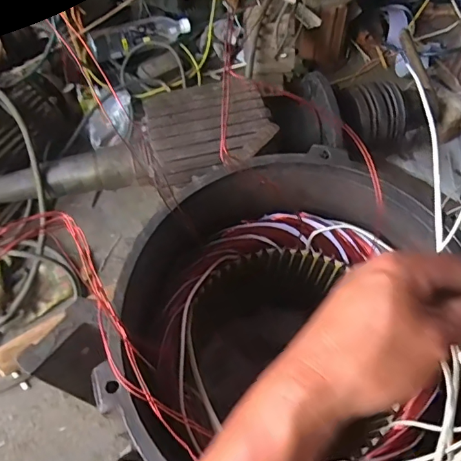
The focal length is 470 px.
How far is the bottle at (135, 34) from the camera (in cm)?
109.3
